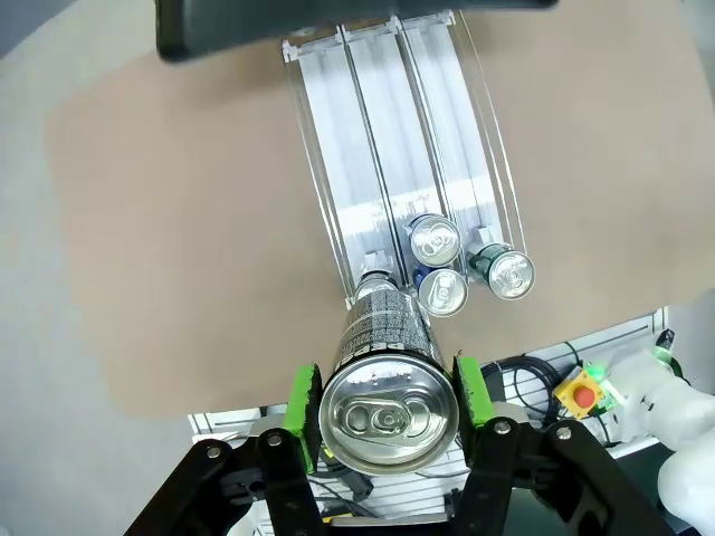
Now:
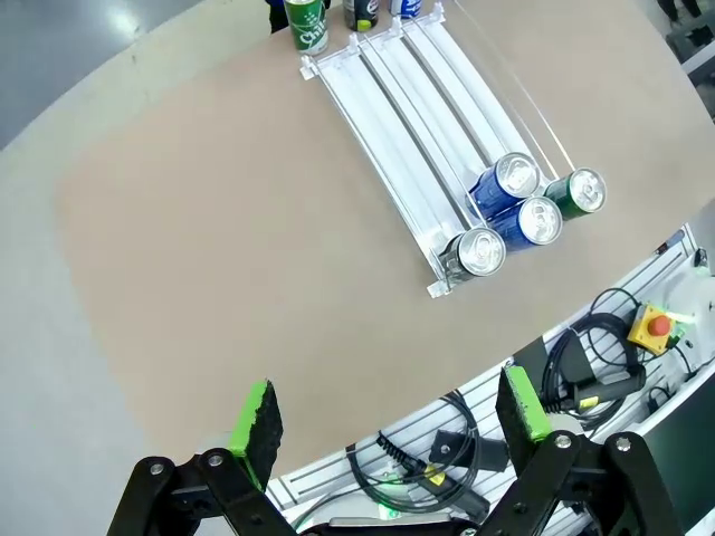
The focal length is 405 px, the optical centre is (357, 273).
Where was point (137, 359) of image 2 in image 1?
[94, 289]
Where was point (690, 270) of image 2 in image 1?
[649, 347]
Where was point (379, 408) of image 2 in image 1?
[278, 387]
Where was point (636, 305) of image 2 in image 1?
[576, 362]
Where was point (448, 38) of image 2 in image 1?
[449, 44]
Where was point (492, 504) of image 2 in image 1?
[377, 487]
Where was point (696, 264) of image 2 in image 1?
[658, 343]
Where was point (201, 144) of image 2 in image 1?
[175, 109]
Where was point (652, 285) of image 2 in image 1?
[600, 349]
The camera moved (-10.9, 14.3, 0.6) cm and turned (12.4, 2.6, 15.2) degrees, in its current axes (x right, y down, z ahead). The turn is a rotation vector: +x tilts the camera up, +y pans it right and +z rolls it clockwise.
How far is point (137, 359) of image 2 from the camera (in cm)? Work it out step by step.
Match in image 1: (94, 289)
Lens distortion: too large to triangulate
Depth ≈ 53.7 cm
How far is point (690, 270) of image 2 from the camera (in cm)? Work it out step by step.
Match in image 1: (649, 347)
Lens distortion: too large to triangulate
Depth ≈ 67.0 cm
